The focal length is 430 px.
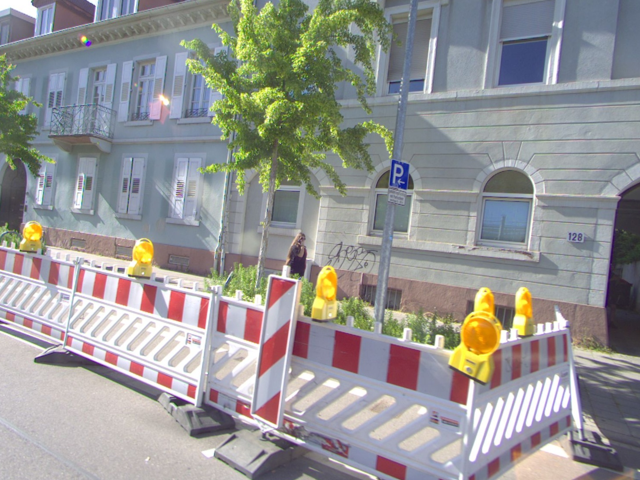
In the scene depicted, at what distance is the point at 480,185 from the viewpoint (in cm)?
1000

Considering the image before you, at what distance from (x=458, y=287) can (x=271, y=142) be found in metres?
5.43

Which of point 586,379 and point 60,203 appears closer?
point 586,379

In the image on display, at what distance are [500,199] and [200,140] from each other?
9166mm

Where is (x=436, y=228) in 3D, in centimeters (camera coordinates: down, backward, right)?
(-26, -1038, 276)

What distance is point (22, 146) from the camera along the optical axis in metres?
12.9

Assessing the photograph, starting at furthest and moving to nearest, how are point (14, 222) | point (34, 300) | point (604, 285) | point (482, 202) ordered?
point (14, 222), point (482, 202), point (604, 285), point (34, 300)

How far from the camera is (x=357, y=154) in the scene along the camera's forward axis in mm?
7109

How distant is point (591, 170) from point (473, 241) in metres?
2.62

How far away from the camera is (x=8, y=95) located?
43.4ft

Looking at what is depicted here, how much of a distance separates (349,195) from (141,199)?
807cm

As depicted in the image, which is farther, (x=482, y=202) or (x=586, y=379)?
(x=482, y=202)

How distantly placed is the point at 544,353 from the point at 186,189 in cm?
1242

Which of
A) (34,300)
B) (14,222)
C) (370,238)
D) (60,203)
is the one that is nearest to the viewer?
(34,300)

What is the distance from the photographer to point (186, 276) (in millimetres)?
13187

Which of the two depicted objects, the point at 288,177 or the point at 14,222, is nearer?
the point at 288,177

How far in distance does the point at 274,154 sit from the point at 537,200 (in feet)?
18.8

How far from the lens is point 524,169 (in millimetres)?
9638

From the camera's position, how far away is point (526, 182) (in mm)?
10462

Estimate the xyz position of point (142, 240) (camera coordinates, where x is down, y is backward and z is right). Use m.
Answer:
(0.02, -14.92, -6.34)

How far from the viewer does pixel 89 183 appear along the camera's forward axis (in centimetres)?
1646

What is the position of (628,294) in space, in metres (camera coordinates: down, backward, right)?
(2.64, -21.98, 15.23)

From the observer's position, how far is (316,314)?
740cm
